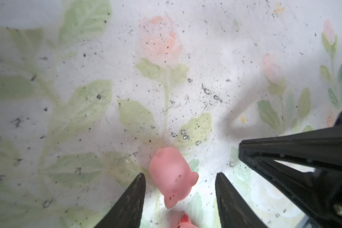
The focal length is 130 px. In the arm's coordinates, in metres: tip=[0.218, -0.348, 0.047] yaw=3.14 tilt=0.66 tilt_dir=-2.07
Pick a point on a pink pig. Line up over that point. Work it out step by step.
Pink pig: pixel (173, 176)
Spot straight below the gripper: (176, 178)
Gap right in the image ≈ -0.003 m
Gap up in the image ≈ 0.001 m
Image right, in the arm's axes = (cos(yaw), sin(yaw)) = (cos(3.14), sin(3.14)) = (-1.000, 0.002)
Image up, in the arm's axes = (-sin(yaw), cos(yaw)) = (-0.002, -1.000)
Move = gap right × image right + gap up × image up = -0.003 × (-1.000, 0.002) + 0.001 × (-0.002, -1.000) = (0.003, -0.001) m
Target = tip + move = (0.218, -0.348) + (0.003, -0.001) = (0.221, -0.349) m
Length of the move = √(0.003² + (-0.001)²) = 0.003 m
Already lined up (within 0.02 m)? 0.003 < 0.02, so yes
